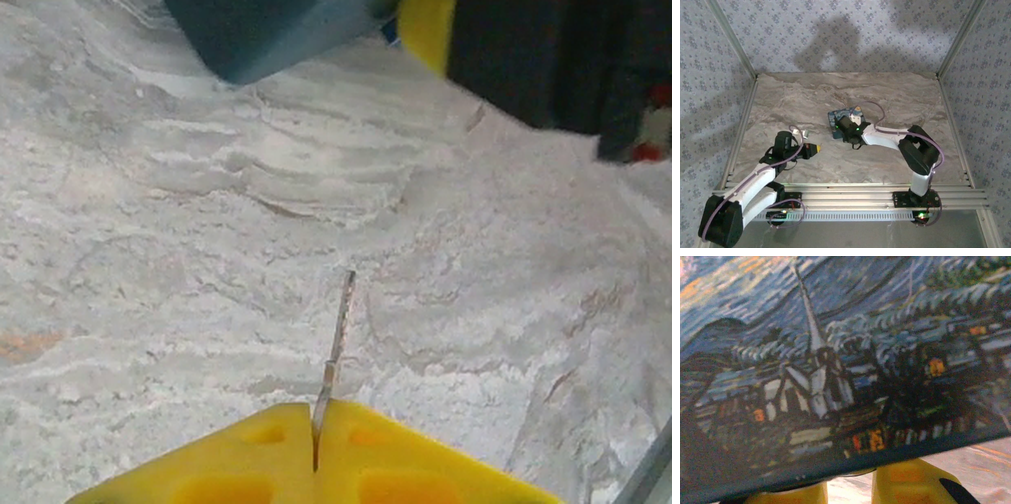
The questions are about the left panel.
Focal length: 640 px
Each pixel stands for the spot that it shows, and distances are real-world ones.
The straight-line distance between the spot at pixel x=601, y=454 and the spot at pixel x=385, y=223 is 173 mm.
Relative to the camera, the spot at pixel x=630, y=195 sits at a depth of 418 mm.
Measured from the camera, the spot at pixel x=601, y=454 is 325 mm away.
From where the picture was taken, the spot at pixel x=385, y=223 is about 247 mm away.
